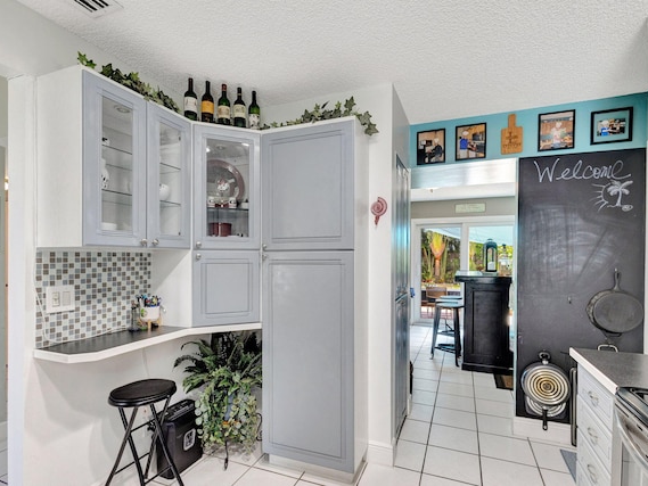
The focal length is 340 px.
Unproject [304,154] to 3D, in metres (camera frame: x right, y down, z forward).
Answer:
(-0.13, -0.59, 2.30)

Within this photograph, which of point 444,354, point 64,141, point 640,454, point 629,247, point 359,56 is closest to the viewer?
point 640,454

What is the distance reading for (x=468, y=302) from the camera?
444 centimetres

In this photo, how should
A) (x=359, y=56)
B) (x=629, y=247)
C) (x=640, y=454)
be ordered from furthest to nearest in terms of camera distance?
(x=629, y=247) > (x=359, y=56) > (x=640, y=454)

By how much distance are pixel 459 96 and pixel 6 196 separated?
141 inches

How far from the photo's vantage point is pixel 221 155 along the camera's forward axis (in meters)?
2.43

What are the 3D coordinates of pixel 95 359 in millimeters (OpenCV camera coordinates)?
(-1130, 574, 1696)

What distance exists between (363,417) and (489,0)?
250cm

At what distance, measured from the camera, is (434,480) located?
2231 millimetres

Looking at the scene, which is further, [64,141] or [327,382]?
[327,382]

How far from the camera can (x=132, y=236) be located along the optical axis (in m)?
1.89

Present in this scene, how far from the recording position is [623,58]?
208 centimetres

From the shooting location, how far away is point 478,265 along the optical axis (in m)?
6.54

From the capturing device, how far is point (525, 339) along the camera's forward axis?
284cm

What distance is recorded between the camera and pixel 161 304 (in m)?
2.38

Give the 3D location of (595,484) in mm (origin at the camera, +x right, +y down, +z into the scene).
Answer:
(1305, 1163, 1657)

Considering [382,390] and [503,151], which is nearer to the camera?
[382,390]

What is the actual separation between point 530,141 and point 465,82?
2.85 feet

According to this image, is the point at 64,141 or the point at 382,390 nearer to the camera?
the point at 64,141

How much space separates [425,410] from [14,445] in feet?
9.93

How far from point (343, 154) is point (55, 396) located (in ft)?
6.98

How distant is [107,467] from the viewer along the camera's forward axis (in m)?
2.13

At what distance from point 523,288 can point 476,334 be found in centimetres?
177
